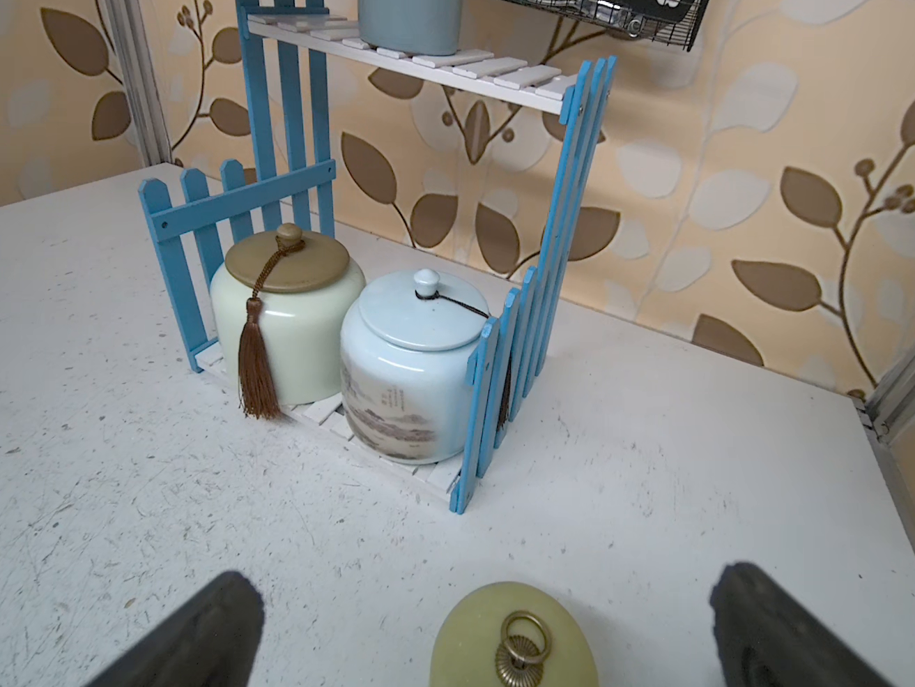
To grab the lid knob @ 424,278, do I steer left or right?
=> Left
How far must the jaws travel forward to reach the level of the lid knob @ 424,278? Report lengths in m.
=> 0.252 m
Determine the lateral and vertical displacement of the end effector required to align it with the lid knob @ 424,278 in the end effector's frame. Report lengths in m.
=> Left: 0.042 m, then down: 0.030 m
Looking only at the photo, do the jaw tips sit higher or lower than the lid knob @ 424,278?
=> Lower
